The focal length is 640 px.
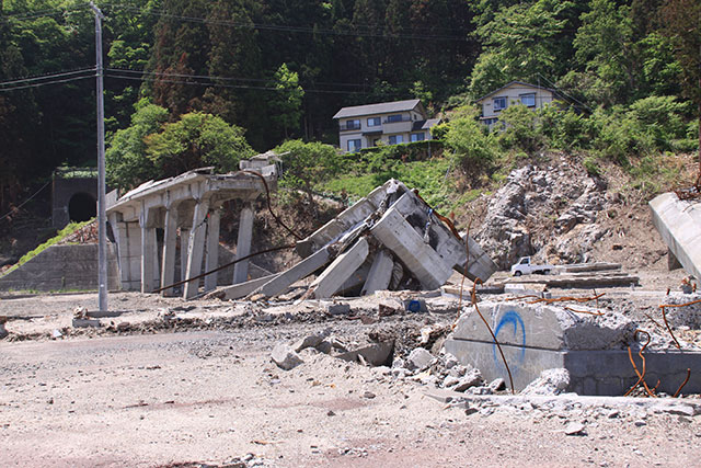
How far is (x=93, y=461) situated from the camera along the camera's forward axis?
5.65 m

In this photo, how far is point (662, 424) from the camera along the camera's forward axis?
571 cm

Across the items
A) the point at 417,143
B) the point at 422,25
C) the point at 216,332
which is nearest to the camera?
the point at 216,332

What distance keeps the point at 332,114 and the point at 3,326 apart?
5572cm

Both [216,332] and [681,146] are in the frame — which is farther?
[681,146]

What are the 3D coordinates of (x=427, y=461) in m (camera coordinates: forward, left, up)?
(5.29, -0.64, -1.88)

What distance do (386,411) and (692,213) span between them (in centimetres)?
1378

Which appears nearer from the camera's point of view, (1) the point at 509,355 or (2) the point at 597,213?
(1) the point at 509,355

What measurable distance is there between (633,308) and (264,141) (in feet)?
150

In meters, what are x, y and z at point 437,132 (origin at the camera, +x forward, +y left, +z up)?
(54.12, -7.33, 8.57)

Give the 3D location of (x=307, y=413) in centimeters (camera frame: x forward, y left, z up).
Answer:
(717, 48, -200)

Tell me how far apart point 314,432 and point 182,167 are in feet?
126

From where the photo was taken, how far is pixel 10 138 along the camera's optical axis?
51938 millimetres

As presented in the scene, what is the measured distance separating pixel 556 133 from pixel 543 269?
480 inches

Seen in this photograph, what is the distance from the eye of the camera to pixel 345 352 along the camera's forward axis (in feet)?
33.3

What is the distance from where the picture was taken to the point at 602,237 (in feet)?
101

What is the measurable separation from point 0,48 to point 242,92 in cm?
2072

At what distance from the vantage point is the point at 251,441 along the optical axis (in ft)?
20.1

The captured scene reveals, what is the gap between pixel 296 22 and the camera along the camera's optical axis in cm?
6788

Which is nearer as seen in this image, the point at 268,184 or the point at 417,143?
the point at 268,184

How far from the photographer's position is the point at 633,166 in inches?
1335

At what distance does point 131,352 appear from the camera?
12.9 meters

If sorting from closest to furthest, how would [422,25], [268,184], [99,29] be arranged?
[99,29]
[268,184]
[422,25]
